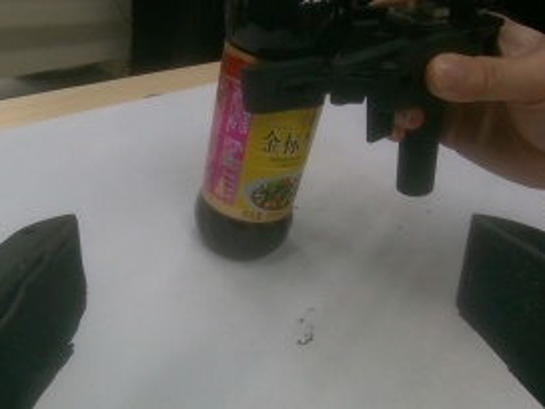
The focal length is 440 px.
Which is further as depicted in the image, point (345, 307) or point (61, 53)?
point (61, 53)

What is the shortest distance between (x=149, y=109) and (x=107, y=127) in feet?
0.210

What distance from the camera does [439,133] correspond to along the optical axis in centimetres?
28.1

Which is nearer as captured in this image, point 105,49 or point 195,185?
point 195,185

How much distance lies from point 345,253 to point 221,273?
0.319ft

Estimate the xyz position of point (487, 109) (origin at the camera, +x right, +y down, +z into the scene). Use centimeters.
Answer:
(12.5, -5.6, 26.8)

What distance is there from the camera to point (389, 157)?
477 mm

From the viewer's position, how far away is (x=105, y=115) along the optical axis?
0.416 m

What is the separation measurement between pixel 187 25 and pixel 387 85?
1361 mm

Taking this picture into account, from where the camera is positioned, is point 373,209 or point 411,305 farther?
point 373,209

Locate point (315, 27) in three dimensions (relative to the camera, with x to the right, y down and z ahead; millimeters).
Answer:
(20, -83, 207)

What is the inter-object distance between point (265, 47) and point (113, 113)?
0.859 feet

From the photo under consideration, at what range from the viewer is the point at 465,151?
0.944ft

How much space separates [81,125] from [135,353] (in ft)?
0.832

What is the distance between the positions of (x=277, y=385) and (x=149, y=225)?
0.140 metres

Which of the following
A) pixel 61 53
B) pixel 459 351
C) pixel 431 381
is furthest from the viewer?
pixel 61 53

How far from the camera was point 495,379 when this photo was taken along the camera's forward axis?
0.258 meters

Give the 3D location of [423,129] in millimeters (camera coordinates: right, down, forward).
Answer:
(89, -44, 268)

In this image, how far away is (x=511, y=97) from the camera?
0.216m

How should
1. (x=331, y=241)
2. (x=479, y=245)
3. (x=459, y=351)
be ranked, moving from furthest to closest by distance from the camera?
(x=331, y=241)
(x=459, y=351)
(x=479, y=245)

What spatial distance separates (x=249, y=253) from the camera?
0.924ft

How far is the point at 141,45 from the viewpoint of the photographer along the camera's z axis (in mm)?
1643

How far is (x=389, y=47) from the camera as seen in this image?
8.44 inches
